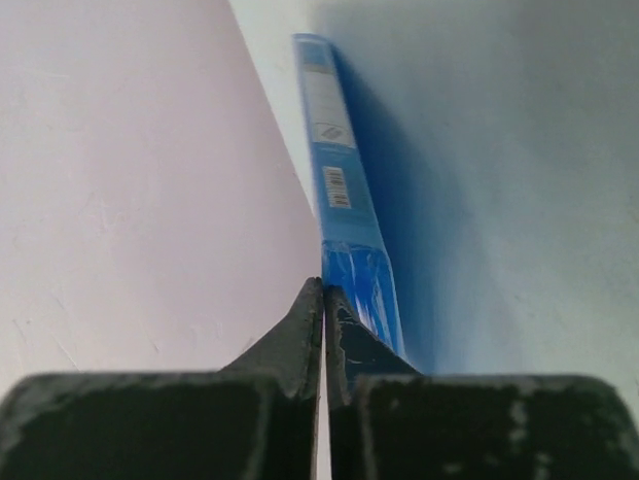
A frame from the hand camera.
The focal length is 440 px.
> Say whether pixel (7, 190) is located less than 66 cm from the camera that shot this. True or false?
True
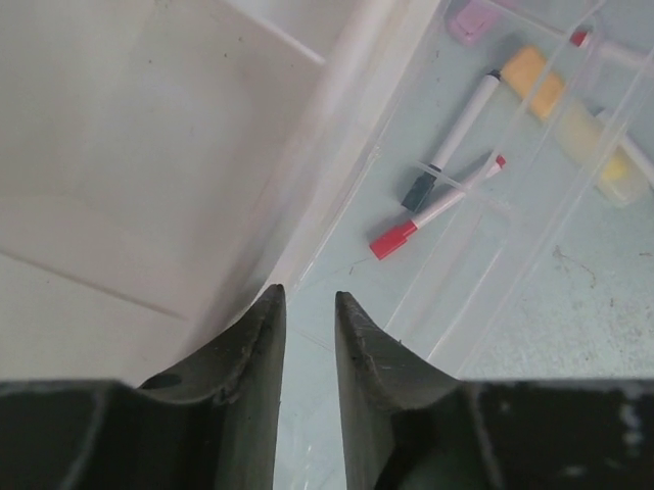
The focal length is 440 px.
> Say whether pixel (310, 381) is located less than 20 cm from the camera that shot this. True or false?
False
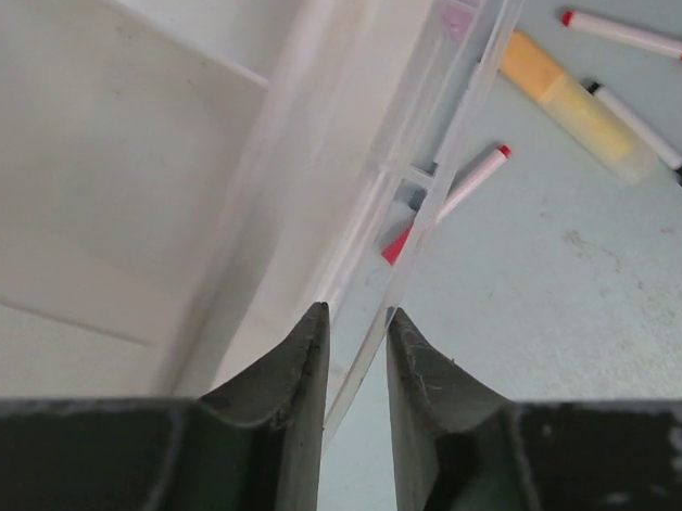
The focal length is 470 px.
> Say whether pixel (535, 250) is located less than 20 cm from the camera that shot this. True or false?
False
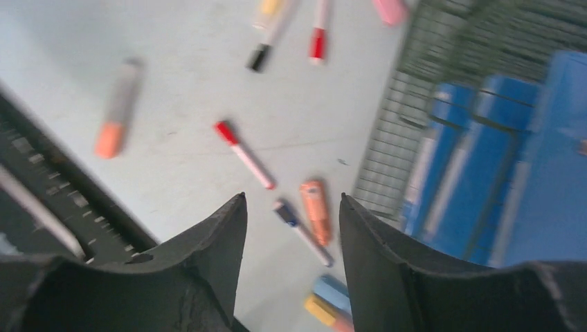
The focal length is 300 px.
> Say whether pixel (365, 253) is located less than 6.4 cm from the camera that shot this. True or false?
False
